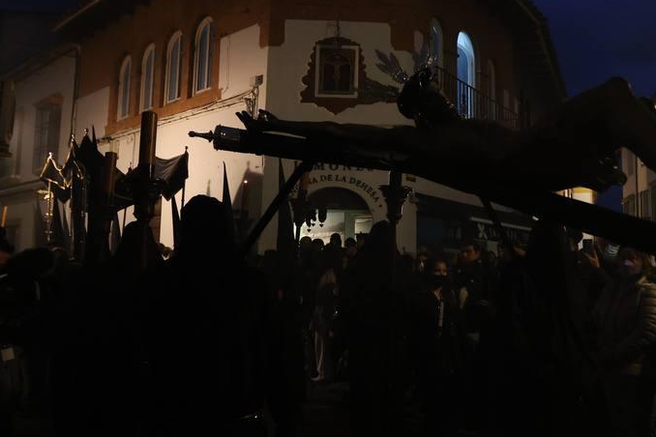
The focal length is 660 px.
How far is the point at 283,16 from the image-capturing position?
1612cm

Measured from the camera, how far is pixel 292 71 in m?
15.9

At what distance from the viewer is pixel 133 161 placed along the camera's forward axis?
19340 millimetres

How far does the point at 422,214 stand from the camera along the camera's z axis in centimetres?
1609

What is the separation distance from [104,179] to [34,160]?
21.7m

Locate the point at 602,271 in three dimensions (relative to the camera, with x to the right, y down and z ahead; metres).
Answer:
(3.60, 0.70, 8.20)

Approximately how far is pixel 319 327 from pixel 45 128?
59.7 ft

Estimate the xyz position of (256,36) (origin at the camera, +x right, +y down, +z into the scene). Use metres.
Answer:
(-1.64, -4.42, 16.31)

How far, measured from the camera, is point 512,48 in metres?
21.4

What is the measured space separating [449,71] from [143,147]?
1214 centimetres

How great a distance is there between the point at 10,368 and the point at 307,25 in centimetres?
1230

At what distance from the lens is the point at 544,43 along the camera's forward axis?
21.7 metres

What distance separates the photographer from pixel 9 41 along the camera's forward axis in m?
30.0

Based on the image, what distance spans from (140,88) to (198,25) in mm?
3014

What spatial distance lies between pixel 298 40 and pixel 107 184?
10.2 meters

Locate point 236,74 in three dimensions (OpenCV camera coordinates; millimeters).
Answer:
(-2152, -3536, 16640)

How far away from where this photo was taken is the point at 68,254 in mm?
10338

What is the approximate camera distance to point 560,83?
25.7 meters
